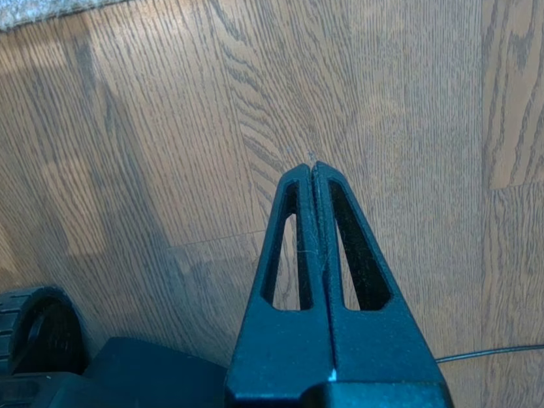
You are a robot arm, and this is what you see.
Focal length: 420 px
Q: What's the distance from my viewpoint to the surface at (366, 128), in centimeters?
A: 43.6cm
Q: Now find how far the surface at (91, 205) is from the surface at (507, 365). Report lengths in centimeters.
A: 58.1cm
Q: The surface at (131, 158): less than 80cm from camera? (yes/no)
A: yes
